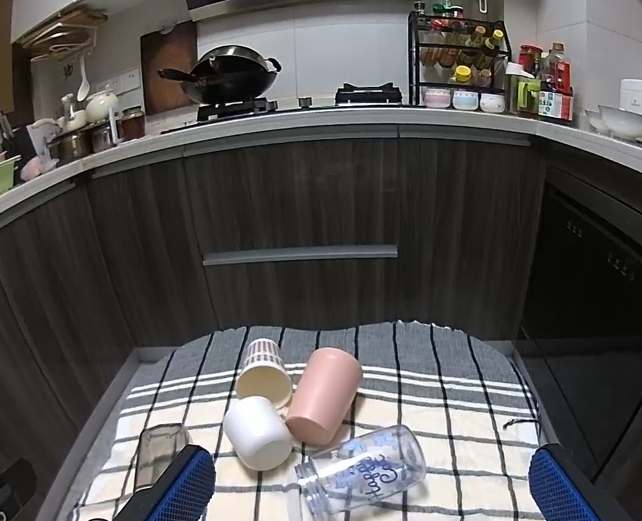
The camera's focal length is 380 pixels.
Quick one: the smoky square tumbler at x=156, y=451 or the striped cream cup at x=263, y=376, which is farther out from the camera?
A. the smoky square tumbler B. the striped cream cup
B
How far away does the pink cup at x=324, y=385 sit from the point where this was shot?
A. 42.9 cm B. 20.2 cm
A
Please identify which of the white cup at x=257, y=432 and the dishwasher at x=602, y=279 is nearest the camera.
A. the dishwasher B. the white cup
B
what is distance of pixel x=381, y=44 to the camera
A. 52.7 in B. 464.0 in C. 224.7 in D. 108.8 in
A
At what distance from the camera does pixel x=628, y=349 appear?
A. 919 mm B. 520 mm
B
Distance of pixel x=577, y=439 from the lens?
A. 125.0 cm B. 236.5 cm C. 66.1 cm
C
